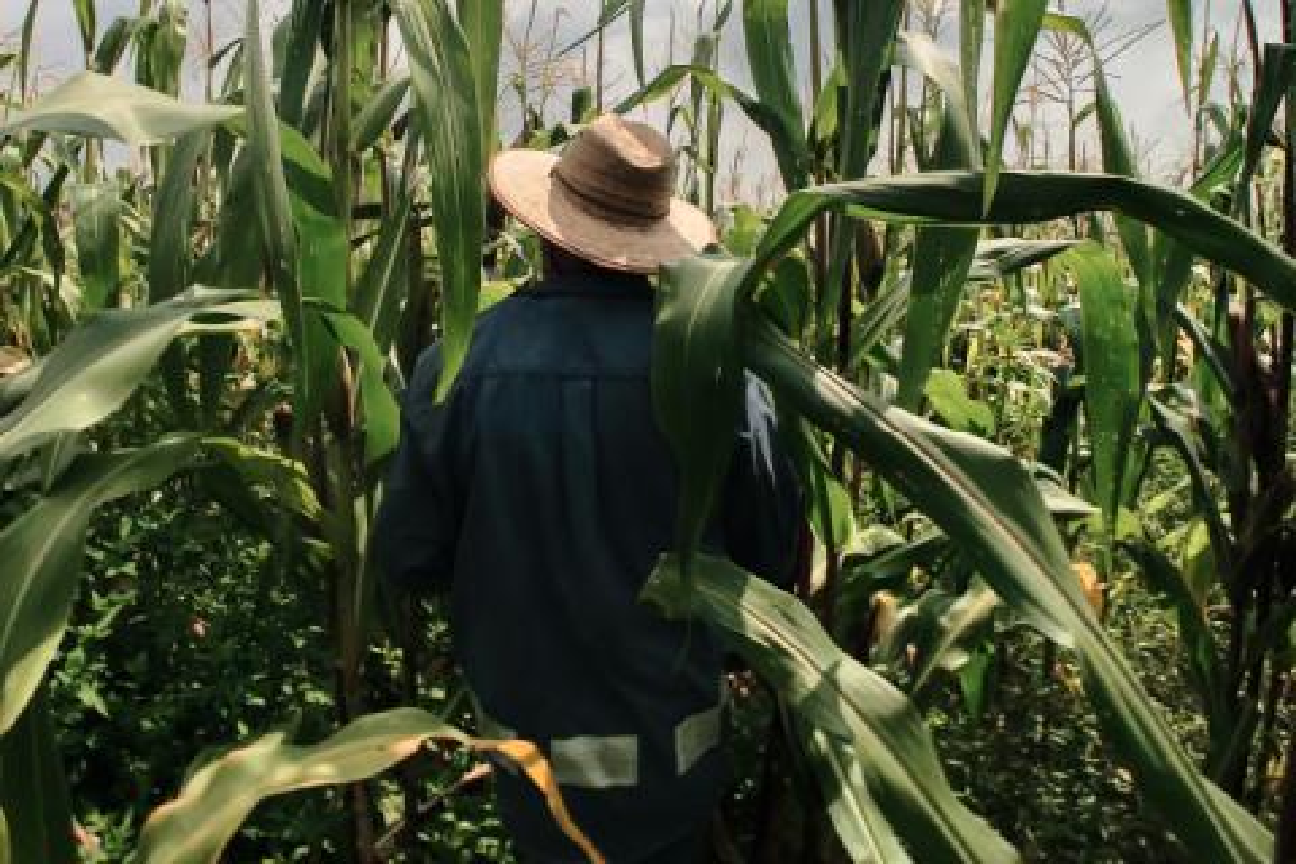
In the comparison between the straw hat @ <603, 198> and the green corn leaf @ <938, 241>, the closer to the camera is the green corn leaf.
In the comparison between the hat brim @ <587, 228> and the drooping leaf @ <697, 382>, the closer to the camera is the drooping leaf.
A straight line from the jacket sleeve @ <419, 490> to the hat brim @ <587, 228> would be 0.45 metres long.
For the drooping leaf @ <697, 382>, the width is 0.10 metres.
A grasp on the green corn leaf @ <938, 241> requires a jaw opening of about 0.07 metres.
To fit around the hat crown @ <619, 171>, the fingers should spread 0.17 metres.
